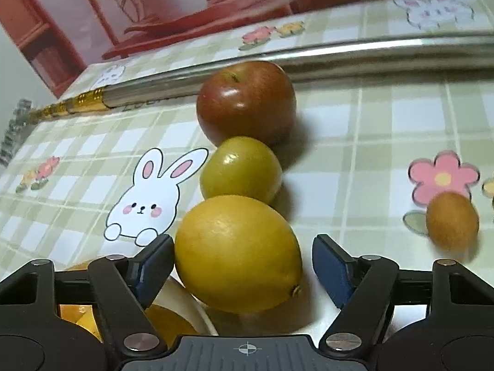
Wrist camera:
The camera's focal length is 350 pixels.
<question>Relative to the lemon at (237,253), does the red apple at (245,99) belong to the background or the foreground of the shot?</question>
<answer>the background</answer>
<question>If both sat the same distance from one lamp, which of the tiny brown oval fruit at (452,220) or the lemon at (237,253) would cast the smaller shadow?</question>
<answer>the tiny brown oval fruit</answer>
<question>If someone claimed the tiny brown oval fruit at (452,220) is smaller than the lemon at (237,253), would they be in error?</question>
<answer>no</answer>
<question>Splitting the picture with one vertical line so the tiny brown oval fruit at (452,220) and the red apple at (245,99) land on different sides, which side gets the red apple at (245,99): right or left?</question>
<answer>left</answer>
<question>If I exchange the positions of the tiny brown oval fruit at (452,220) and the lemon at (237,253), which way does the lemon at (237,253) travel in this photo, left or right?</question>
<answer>right</answer>
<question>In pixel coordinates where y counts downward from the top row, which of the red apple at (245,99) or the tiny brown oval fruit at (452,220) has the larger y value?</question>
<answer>the tiny brown oval fruit</answer>
